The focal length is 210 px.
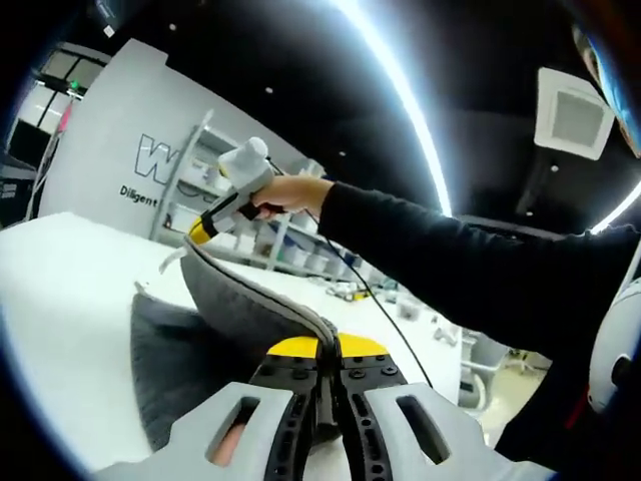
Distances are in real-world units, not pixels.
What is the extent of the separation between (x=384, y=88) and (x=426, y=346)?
95.77 inches

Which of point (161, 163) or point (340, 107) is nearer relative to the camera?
point (161, 163)

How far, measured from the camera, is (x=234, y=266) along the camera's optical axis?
1.077 meters

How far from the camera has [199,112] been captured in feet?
6.675

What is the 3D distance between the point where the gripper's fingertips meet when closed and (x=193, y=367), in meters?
0.194

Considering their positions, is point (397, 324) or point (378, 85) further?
point (378, 85)

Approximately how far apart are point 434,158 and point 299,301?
8.469 feet

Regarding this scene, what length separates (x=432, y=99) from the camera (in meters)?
1.757

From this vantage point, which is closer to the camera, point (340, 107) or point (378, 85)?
point (378, 85)

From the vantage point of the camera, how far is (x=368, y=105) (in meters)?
2.191

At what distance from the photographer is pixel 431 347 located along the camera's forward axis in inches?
22.48

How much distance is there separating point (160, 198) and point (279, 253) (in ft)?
6.565

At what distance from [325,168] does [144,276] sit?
3.998 m

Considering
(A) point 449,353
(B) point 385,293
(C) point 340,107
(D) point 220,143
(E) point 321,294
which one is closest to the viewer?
(A) point 449,353

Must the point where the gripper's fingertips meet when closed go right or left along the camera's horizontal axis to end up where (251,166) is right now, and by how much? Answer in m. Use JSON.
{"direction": "left", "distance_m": 0.101}

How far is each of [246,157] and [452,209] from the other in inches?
196.09

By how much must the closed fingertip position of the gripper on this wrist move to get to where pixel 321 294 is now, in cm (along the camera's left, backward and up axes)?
(1.4, -100.4, -24.2)

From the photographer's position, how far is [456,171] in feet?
9.401

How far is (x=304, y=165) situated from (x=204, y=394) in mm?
3121

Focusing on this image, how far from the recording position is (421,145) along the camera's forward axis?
2656 mm

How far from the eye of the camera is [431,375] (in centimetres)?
35.2

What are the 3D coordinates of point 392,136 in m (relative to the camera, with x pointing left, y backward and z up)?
(-0.966, -2.657, 1.466)

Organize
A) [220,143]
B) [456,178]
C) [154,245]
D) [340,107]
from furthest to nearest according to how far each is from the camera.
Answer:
[456,178], [340,107], [220,143], [154,245]

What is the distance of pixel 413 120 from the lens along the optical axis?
1.835 metres

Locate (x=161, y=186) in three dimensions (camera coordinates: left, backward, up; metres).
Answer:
(1.921, -1.915, 0.629)

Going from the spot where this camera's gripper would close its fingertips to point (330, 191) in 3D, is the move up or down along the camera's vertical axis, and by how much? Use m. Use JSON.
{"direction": "up", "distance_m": 0.124}

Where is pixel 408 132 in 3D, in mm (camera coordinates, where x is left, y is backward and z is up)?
(-1148, -2478, 1466)
